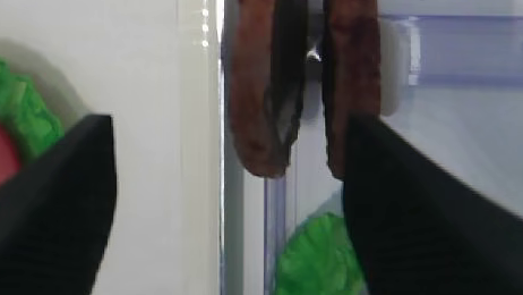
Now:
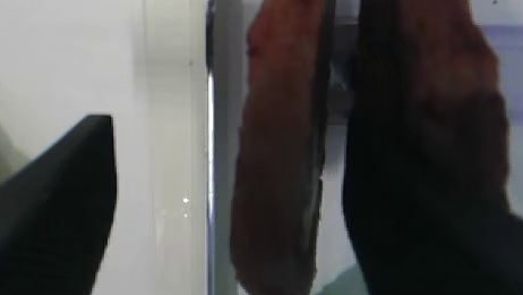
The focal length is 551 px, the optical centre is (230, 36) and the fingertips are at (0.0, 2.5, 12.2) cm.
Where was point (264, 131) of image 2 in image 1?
[246, 40]
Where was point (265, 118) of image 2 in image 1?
[247, 33]
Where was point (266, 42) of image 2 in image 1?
out of view
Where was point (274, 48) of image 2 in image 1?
out of view
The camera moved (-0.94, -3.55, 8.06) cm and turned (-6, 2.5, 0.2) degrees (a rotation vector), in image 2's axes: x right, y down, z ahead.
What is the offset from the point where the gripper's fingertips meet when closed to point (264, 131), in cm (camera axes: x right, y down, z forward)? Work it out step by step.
Match in image 1: (246, 40)
Lens distortion: small
With the camera's turn undone = (246, 40) rotated by (6, -2.5, -0.2) degrees = (222, -18)
Shift in y = -18 - 131 = -149 px
Pixels from centre = -18 - 36 = -54 px
Depth = (focal length * move down - pixels from centre * move ahead) / shift = (551 * (-3.55) - (-54) * 8.06) / (-149) = (-1956.05 - (-435.24)) / (-149) = -1520.81 / (-149) = 10.2 cm
Right of the camera = (x - centre x) * depth / focal length = (264 - 230) * 10.2 / 551 = 0.6 cm
Down from the camera = (y - centre y) * depth / focal length = (131 - 36) * 10.2 / 551 = 1.8 cm
Offset = (right, down, depth) - fingertips = (0.6, 1.8, 10.2) - (0.0, 2.5, 12.2) = (0.6, -0.7, -2.0) cm
Between the fingers? maybe
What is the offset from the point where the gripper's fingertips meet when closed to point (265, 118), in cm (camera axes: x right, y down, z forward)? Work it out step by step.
Match in image 1: (247, 33)
Lens distortion: small
With the camera's turn undone = (247, 33) rotated by (6, -2.5, -0.2) degrees = (223, -25)
Shift in y = -25 - 118 = -143 px
Pixels from centre = -25 - 36 = -61 px
Depth = (focal length * move down - pixels from centre * move ahead) / shift = (551 * (-3.55) - (-61) * 8.06) / (-143) = (-1956.05 - (-491.66)) / (-143) = -1464.39 / (-143) = 10.2 cm
Right of the camera = (x - centre x) * depth / focal length = (265 - 230) * 10.2 / 551 = 0.6 cm
Down from the camera = (y - centre y) * depth / focal length = (118 - 36) * 10.2 / 551 = 1.5 cm
Offset = (right, down, depth) - fingertips = (0.6, 1.5, 10.2) - (0.0, 2.5, 12.2) = (0.6, -1.0, -2.0) cm
Between the fingers? maybe
